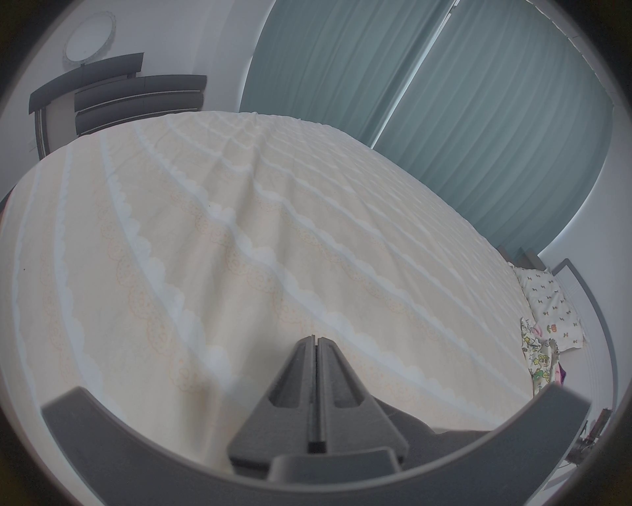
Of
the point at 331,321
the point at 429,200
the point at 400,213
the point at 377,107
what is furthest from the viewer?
the point at 377,107

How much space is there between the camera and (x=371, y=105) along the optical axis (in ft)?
3.321

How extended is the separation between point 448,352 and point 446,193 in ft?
4.651

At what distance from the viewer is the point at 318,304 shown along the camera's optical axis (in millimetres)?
132

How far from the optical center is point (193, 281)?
103 mm

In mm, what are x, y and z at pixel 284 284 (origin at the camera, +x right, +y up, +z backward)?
(-24, -25, -132)

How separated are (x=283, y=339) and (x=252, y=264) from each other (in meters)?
0.062

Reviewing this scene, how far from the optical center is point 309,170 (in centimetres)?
30.0

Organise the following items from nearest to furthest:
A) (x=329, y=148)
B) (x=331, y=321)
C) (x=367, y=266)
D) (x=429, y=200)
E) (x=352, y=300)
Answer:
(x=331, y=321)
(x=352, y=300)
(x=367, y=266)
(x=329, y=148)
(x=429, y=200)

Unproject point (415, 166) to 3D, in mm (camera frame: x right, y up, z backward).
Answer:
(773, 667, -1115)

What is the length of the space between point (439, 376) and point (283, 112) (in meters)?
1.948

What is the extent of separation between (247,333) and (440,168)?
4.990 ft

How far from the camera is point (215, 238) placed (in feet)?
0.429

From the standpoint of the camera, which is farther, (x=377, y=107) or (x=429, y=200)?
(x=377, y=107)

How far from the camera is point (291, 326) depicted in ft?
0.371

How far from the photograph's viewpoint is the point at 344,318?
0.133m

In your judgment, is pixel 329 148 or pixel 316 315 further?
pixel 329 148

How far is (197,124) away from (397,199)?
52.2cm

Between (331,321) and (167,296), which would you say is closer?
(167,296)

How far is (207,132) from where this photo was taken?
28.1 cm

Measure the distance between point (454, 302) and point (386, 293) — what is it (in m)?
0.149

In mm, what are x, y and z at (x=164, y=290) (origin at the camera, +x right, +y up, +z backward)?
(-101, -25, -91)

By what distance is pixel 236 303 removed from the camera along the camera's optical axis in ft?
0.352
